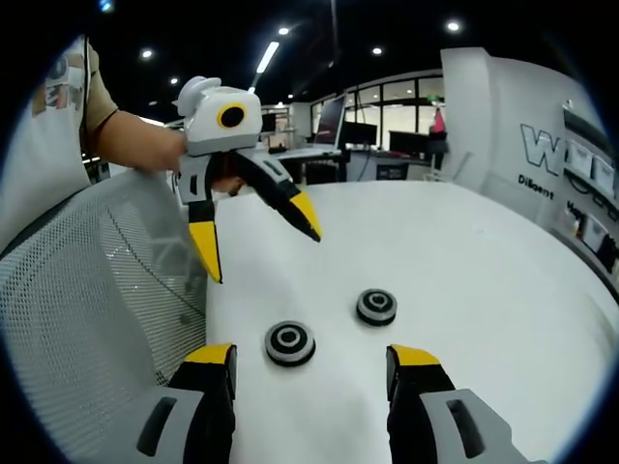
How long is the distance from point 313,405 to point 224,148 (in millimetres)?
247

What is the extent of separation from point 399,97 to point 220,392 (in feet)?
13.388

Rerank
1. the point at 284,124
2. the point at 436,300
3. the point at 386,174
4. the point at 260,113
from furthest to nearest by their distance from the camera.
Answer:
the point at 284,124 → the point at 386,174 → the point at 436,300 → the point at 260,113

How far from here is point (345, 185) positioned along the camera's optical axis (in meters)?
0.691

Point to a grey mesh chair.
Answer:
(97, 290)

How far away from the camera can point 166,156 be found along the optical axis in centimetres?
18.3

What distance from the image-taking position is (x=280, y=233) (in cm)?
37.1

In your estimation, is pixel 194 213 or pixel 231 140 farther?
pixel 231 140

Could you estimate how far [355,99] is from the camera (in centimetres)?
351.6

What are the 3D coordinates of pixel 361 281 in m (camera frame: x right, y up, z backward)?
(0.063, -0.046, -0.253)

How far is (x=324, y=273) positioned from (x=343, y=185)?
0.500 meters

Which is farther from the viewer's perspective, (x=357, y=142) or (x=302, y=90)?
(x=357, y=142)

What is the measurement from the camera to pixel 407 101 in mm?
2584

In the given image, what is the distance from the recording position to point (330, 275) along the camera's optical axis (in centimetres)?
26.6

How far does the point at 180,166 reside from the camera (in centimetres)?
16.0

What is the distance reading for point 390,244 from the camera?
336mm

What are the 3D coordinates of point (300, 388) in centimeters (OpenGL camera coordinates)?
(-0.9, -11.5, -13.6)

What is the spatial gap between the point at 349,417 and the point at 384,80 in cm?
416.0
